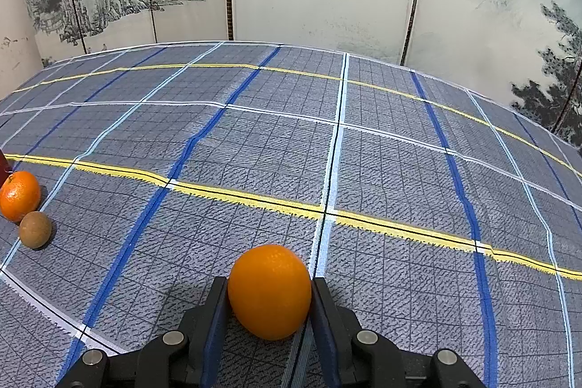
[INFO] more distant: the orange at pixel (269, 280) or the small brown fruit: small brown fruit
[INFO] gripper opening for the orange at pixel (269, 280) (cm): 3.2
